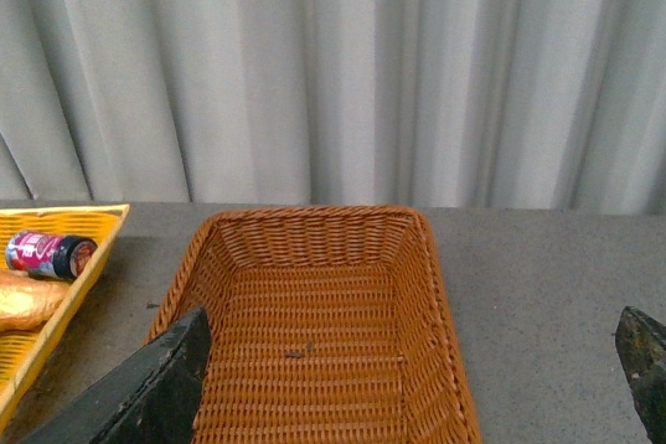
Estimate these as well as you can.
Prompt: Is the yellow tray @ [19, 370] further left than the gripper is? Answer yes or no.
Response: Yes.

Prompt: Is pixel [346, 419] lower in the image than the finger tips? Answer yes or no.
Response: Yes.

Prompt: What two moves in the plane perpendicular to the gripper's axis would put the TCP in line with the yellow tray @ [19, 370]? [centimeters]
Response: Left 27.5 cm; down 22.9 cm.

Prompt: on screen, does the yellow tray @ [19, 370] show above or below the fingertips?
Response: Below.

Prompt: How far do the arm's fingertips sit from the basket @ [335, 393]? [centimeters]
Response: 33.5 cm.

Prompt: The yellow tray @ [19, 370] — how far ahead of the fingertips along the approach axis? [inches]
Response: 7.4 in.

